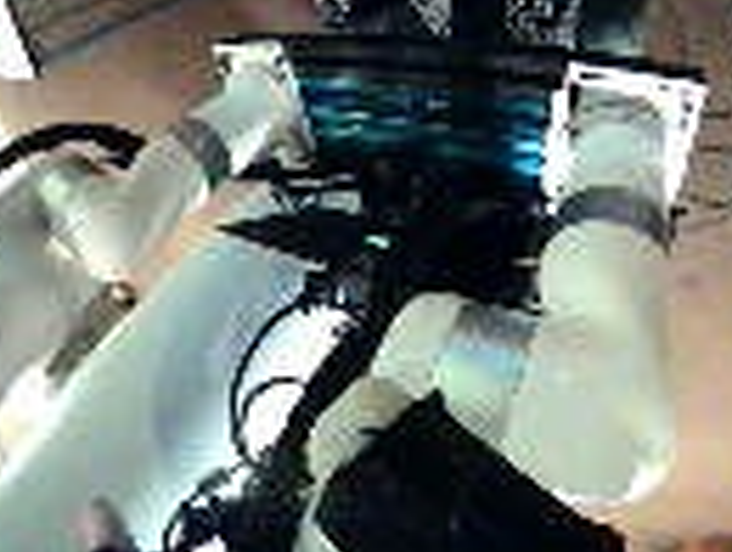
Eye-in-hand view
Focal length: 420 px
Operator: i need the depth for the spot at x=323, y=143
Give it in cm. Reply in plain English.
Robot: Approximately 57.3 cm.
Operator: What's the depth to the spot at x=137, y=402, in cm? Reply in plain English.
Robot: That's 83.1 cm.
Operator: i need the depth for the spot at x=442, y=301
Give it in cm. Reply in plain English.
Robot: Approximately 24.3 cm.
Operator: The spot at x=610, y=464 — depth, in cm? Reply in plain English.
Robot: About 17.1 cm from the camera.
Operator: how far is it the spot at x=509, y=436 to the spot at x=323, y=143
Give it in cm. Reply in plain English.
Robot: Looks like 47.6 cm.
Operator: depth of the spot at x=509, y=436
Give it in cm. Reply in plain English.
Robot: 19.7 cm, roughly.
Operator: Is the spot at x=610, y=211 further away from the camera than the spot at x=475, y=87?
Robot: No.
